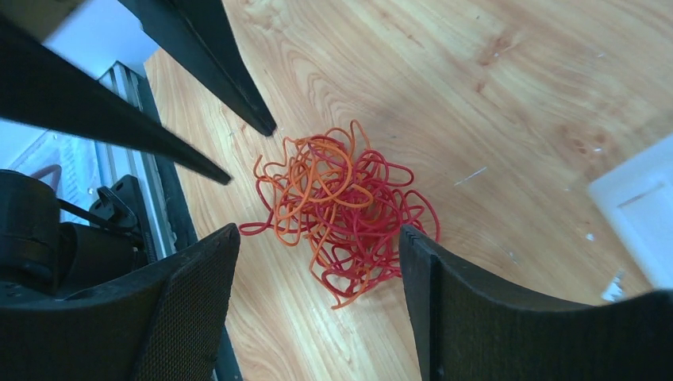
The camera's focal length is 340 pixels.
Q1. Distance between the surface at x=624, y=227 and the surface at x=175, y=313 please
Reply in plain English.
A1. Straight line: 18.4 cm.

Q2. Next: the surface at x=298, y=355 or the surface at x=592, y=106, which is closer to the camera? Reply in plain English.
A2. The surface at x=592, y=106 is in front.

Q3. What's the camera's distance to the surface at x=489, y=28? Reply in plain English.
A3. Estimated at 24.7 cm.

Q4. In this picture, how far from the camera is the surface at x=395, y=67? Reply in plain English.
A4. Somewhere near 27.2 cm.

